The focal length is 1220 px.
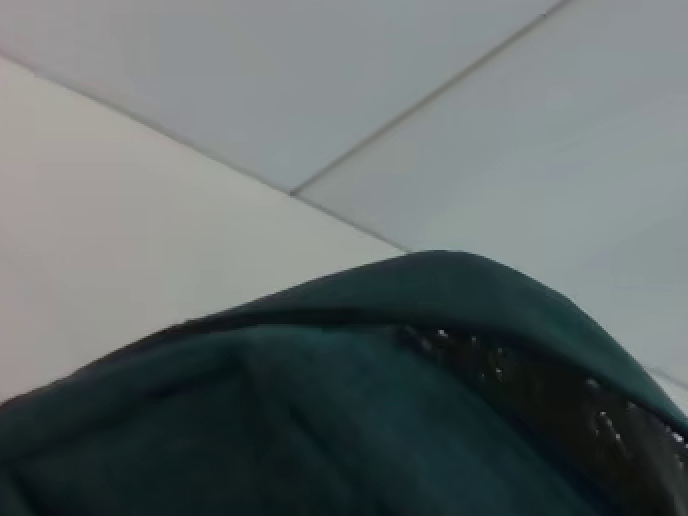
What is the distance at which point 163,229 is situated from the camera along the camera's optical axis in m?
0.495

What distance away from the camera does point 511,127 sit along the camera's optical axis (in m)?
0.563

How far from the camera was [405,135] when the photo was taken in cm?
55.4

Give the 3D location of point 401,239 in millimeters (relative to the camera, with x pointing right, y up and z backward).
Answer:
(30, 10, -631)

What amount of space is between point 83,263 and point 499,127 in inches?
8.27

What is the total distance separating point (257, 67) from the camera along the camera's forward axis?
19.59 inches

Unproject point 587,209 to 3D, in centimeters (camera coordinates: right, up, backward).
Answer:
(12.8, 2.6, -63.8)

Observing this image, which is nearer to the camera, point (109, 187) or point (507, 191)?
point (109, 187)

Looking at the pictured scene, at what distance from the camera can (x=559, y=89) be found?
0.543 meters

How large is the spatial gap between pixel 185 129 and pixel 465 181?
0.145 metres

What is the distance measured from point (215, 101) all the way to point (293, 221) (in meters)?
0.084

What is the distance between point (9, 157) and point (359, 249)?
0.208 metres

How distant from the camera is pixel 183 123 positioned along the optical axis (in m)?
0.520

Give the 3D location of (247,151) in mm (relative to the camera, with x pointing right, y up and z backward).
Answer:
(-43, 47, -543)

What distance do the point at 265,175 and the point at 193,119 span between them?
5.4 cm

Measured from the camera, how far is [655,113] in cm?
57.2

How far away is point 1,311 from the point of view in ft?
1.328

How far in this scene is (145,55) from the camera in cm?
48.2

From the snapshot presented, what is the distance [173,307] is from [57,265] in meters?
0.054

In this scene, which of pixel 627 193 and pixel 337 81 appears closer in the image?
pixel 337 81

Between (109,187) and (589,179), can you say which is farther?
(589,179)
